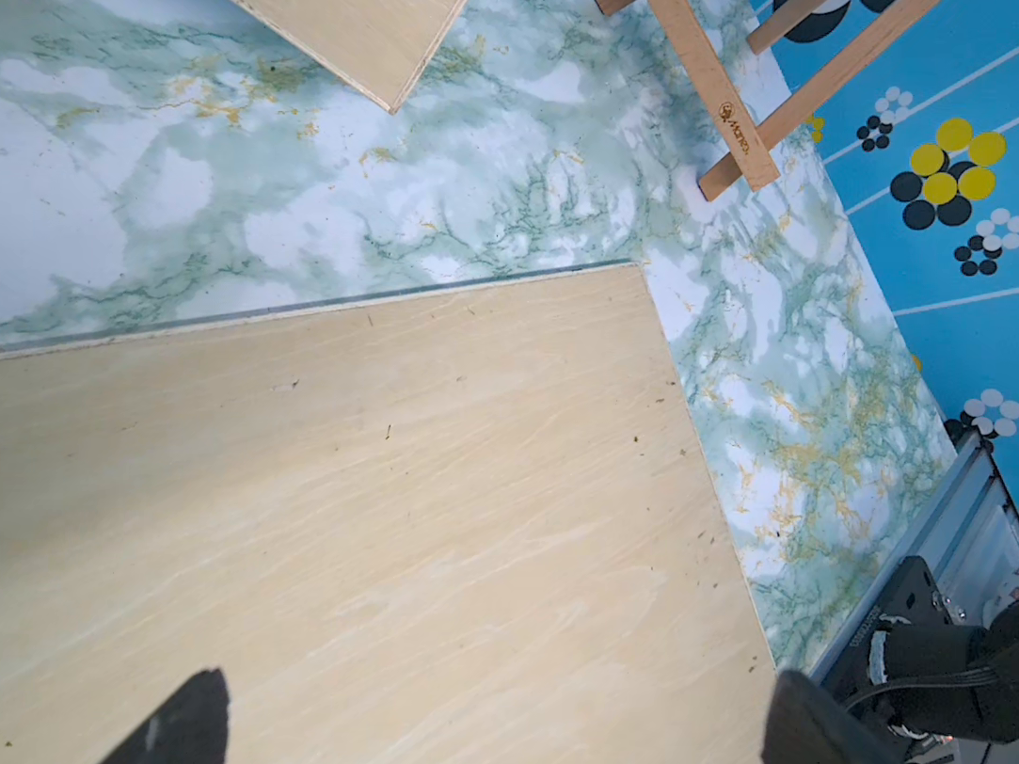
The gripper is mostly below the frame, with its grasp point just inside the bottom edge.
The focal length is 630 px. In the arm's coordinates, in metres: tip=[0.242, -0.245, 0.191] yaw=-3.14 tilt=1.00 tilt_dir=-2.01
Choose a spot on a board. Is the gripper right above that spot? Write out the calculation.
Board: at (234, 550)
Where the gripper would land: (217, 665)
Gap right in the image: about 0.000 m
Gap up in the image: about 0.037 m
Image right, in the arm's axes = (cos(yaw), sin(yaw)) = (cos(-3.14), sin(-3.14)) = (-1.000, -0.002)
Image up, in the arm's axes = (-sin(yaw), cos(yaw)) = (0.002, -1.000)
Move = gap right * image right + gap up * image up = 0.000 * (-1.000, -0.002) + 0.037 * (0.002, -1.000) = (0.000, -0.037) m
Target = tip + move = (0.242, -0.245) + (0.000, -0.037) = (0.242, -0.282) m
Length of the move = sqrt(0.000^2 + (-0.037)^2) = 0.037 m
Lined up (within 0.02 m)? 0.037 >= 0.02, so no
